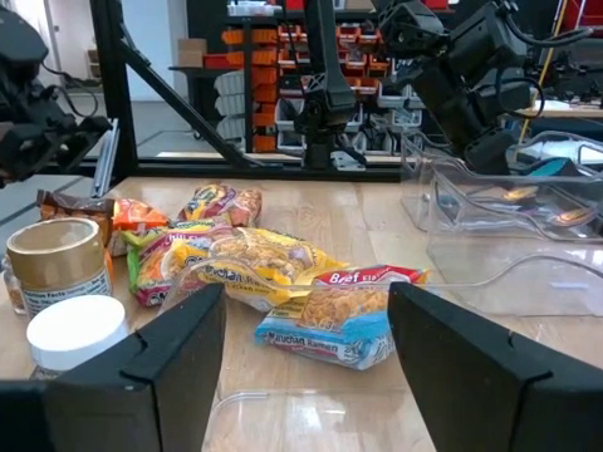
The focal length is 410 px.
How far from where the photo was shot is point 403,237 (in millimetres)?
552

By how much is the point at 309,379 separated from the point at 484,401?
0.875 ft

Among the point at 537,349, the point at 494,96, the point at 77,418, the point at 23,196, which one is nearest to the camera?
the point at 77,418

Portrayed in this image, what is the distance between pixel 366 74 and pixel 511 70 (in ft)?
7.578

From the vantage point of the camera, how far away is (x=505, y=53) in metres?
0.480

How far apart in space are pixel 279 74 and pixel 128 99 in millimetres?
2097

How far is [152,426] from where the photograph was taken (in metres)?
0.056

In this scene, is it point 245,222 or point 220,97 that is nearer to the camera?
point 245,222

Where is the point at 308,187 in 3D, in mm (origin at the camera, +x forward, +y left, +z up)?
(721, -10, 67)

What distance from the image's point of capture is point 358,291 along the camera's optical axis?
324 mm

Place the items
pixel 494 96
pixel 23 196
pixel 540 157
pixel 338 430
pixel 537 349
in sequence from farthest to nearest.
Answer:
pixel 23 196, pixel 540 157, pixel 494 96, pixel 338 430, pixel 537 349

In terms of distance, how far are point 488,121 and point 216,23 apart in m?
3.140

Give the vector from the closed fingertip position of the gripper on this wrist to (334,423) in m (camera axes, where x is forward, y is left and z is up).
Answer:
(0.175, -0.022, -0.118)

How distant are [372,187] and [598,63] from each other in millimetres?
3116

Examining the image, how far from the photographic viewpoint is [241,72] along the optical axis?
2703 millimetres

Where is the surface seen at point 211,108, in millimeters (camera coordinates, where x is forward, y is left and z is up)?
(2900, 652, 848)

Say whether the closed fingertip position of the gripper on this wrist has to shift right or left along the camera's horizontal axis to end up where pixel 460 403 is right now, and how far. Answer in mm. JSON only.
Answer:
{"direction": "right", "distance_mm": 28}

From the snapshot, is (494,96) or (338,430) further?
(494,96)

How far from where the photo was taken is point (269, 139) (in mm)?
2817

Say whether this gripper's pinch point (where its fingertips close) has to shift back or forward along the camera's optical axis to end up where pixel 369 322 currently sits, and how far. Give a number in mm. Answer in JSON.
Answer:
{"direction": "forward", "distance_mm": 198}

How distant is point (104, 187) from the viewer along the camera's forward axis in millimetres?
658

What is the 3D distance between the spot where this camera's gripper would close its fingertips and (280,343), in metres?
0.248

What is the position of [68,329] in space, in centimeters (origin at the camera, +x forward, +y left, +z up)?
(20.5, 12.3, -5.5)

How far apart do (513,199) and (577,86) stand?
295.8 centimetres

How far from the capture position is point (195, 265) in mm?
366

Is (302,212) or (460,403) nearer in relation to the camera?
(460,403)

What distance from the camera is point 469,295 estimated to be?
0.435 metres
